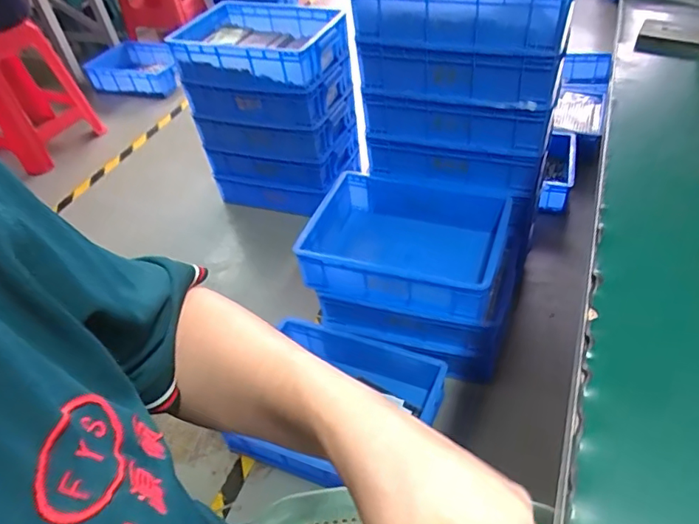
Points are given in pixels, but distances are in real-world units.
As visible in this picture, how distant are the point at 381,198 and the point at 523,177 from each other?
335 mm

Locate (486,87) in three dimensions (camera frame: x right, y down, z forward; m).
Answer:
(0.270, -0.339, 1.024)

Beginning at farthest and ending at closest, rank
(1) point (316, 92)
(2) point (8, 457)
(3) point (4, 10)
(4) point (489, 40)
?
1. (3) point (4, 10)
2. (1) point (316, 92)
3. (4) point (489, 40)
4. (2) point (8, 457)

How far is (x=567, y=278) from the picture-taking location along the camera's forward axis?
1296 mm

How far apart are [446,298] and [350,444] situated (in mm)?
803

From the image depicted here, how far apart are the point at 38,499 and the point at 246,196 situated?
1.580 m

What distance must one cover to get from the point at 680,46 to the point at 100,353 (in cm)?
69.0

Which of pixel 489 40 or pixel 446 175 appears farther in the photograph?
pixel 446 175

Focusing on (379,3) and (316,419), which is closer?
(316,419)

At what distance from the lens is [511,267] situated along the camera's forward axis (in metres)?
1.186

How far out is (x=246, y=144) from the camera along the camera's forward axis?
1581 millimetres

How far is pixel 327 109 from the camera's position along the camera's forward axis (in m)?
1.481

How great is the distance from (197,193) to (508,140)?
159.7cm

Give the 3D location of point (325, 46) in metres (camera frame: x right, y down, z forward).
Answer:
(-0.054, -0.554, 1.408)

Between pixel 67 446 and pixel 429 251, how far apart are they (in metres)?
1.122

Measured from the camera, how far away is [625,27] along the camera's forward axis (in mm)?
649

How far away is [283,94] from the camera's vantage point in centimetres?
141.3

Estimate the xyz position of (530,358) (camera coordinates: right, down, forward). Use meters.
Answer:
(0.444, 0.235, 1.234)

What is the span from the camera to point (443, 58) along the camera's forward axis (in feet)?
3.345

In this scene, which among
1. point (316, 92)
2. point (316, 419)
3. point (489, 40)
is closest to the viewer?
point (316, 419)

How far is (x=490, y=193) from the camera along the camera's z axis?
3.785 feet

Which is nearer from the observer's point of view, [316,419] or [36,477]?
[36,477]

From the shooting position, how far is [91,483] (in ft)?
0.599
